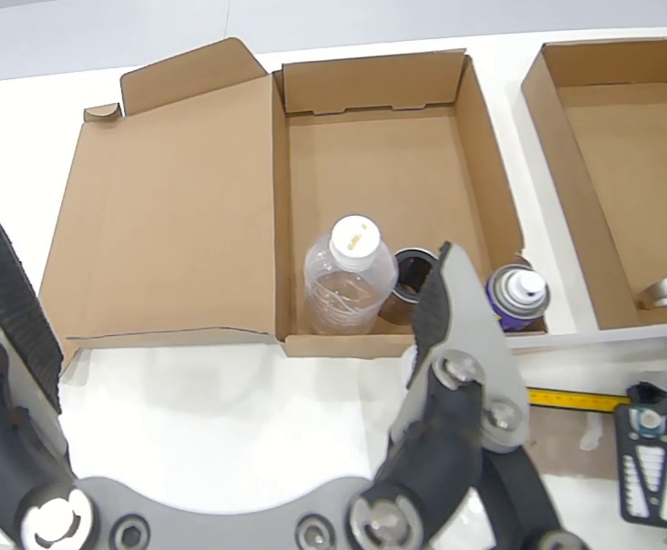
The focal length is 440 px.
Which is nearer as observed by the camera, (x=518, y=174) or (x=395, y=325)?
(x=395, y=325)

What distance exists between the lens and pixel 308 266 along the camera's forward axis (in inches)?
13.52

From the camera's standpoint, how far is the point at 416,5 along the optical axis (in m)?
1.783

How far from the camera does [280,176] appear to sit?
0.462m

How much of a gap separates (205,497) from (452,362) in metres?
0.370

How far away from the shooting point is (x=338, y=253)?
282mm

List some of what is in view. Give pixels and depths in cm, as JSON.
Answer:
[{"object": "bottle", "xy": [348, 280], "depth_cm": 30.7}, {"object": "spray can", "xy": [521, 295], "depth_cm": 35.5}]

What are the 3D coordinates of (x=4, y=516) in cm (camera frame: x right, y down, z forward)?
(-4.8, 3.7, 5.8)

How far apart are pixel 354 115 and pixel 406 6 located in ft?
5.123

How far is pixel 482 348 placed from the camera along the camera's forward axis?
103mm

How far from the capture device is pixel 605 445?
420mm

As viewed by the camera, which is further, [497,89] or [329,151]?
[497,89]

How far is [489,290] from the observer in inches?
14.61

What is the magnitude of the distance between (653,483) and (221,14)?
6.737 feet

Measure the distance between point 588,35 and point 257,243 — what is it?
20.74 inches

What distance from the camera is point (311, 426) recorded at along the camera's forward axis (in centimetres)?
41.4

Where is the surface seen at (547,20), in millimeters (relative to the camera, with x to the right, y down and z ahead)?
(829, -982, 1755)
